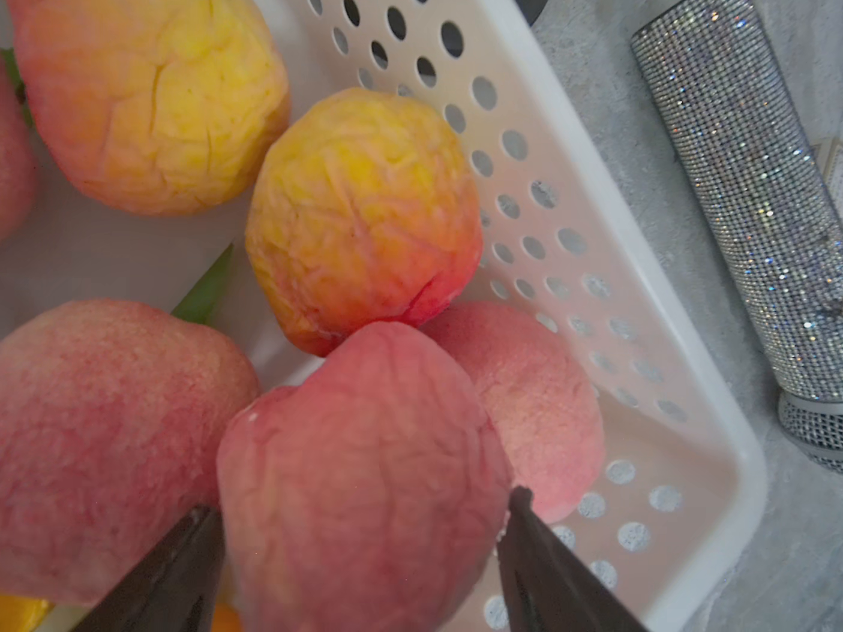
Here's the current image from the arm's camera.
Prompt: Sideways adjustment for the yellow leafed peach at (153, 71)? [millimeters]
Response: left 46 millimeters

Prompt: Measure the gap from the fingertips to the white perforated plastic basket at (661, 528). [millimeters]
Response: about 92 millimeters

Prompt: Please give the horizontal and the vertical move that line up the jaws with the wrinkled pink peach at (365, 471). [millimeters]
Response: left 0 millimeters, then up 28 millimeters

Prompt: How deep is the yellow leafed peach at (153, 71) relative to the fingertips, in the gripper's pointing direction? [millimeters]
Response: about 36 millimeters

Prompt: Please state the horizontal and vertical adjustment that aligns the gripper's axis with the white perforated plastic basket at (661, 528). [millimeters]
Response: right 87 millimeters, then down 25 millimeters

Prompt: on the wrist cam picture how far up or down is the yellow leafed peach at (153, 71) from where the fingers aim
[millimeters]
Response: up 88 millimeters

